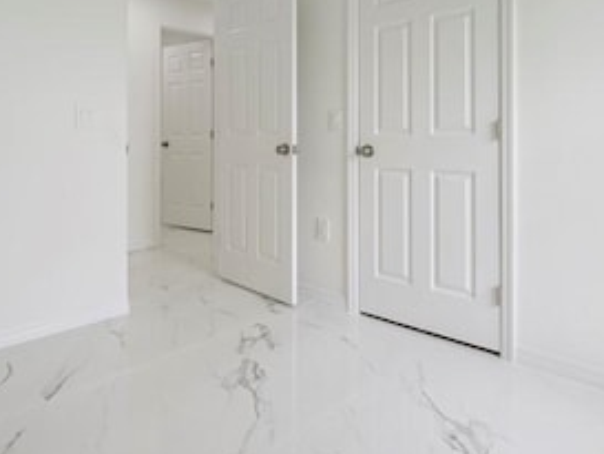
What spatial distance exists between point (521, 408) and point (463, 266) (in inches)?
26.9

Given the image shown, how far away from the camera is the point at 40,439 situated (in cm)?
170

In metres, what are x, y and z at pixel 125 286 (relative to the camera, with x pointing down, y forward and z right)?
(0.31, 2.83, -1.02)

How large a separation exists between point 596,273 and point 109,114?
2.42 meters

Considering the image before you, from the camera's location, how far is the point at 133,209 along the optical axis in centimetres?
432

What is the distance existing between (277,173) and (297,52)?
0.77 metres

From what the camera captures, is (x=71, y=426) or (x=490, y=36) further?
(x=490, y=36)

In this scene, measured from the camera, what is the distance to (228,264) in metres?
3.49

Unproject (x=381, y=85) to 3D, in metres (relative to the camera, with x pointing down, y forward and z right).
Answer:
(-0.79, 2.67, 0.42)

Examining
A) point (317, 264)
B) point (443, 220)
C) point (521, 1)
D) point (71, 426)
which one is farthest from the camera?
point (317, 264)

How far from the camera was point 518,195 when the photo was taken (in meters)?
2.33

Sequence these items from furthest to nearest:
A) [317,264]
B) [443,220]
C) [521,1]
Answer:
[317,264] → [443,220] → [521,1]

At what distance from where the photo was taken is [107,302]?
9.08 ft

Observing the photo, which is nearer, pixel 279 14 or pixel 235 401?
pixel 235 401

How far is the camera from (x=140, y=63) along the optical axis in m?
4.23

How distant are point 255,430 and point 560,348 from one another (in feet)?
4.44

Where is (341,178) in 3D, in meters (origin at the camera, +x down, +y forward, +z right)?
(-0.32, 2.99, 0.21)

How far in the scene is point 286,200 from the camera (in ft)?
9.87

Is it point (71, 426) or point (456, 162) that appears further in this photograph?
point (456, 162)

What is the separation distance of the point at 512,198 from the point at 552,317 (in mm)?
521

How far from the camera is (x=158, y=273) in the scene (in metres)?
3.65

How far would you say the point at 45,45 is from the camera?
2.27m

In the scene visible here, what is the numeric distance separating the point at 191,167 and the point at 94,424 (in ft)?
11.9
